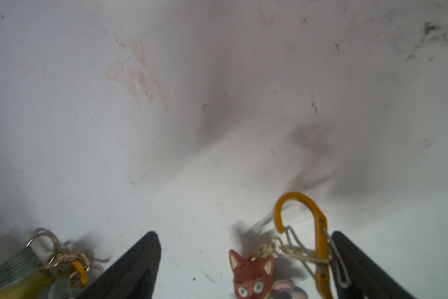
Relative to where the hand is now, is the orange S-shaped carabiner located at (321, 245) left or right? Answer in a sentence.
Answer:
Horizontally, the orange S-shaped carabiner located at (321, 245) is offset from the gripper to the right.
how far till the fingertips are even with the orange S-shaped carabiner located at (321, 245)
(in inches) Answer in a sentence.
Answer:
To be level with the orange S-shaped carabiner located at (321, 245), the gripper must still advance 0.3 inches.
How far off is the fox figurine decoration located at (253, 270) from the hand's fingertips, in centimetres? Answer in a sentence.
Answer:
The distance separating the fox figurine decoration located at (253, 270) from the fingertips is 3.3 centimetres.
